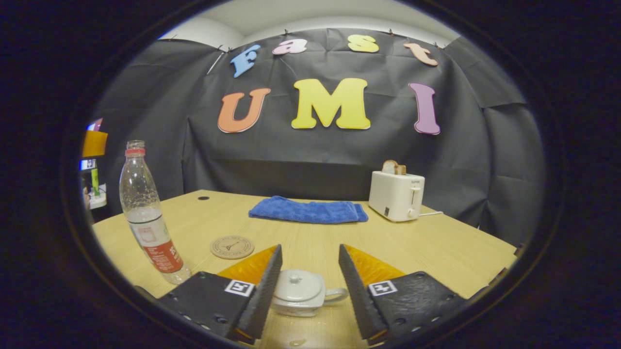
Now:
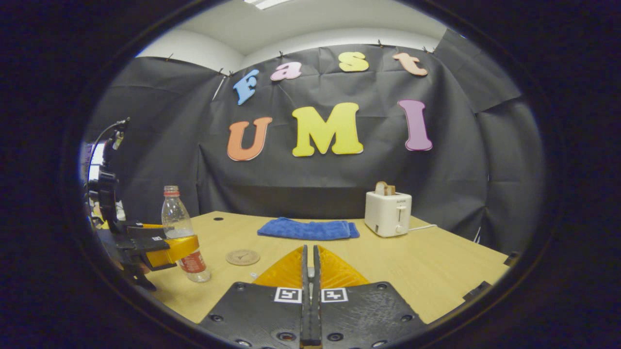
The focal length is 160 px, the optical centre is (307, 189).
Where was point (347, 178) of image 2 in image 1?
[351, 155]
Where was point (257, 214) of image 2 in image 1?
[248, 193]
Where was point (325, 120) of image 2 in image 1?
[330, 93]
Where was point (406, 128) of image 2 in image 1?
[416, 110]
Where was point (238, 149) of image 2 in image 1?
[230, 120]
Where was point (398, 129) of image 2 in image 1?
[407, 109]
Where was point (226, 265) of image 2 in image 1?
[211, 259]
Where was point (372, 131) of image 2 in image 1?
[380, 109]
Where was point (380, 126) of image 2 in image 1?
[389, 105]
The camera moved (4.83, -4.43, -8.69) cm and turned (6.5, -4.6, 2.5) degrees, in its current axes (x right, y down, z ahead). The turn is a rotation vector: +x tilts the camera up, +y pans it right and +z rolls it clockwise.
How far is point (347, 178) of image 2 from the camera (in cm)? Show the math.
Same point in image 1: (351, 155)
Lens distortion: too large to triangulate
Estimated depth ≈ 76.6 cm
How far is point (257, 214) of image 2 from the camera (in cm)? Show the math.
Same point in image 1: (248, 193)
Lens distortion: small
Corrected for the turn = (248, 193) rotated by (-6.5, 4.6, -2.5) degrees = (262, 213)
Shift in x = 262 - 257 = 5 px, too small to triangulate
Estimated depth ≈ 95.7 cm
